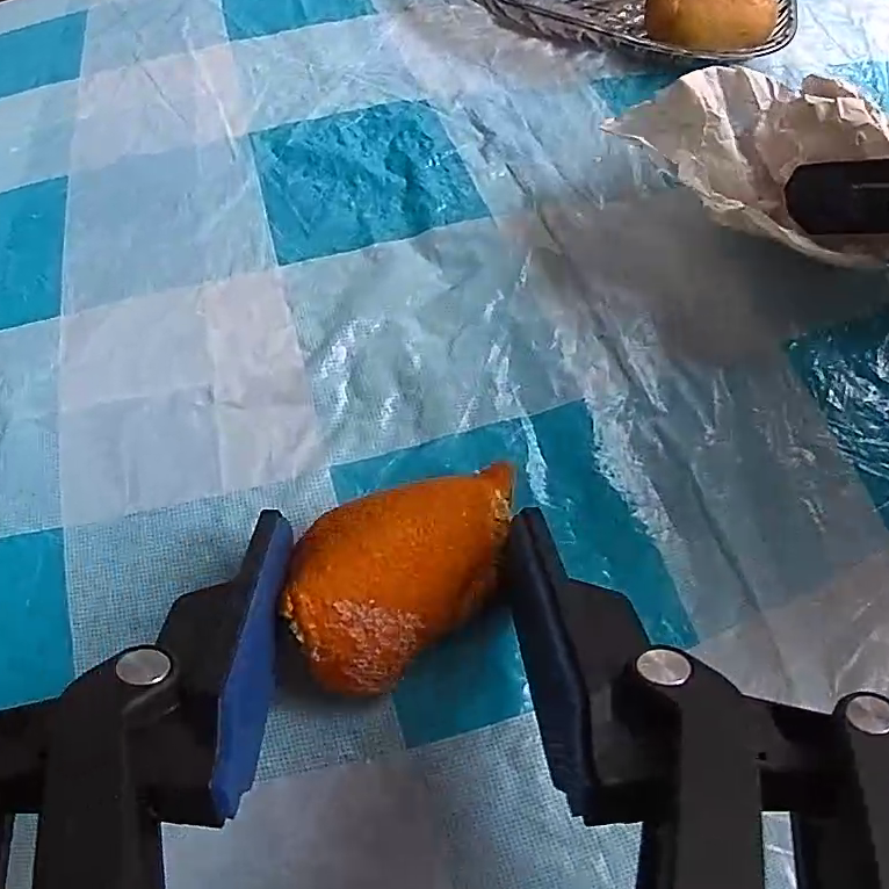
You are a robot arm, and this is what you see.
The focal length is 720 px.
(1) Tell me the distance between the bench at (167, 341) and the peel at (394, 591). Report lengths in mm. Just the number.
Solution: 79
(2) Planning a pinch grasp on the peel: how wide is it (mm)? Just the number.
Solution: 28
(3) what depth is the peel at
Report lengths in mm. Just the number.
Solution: 107
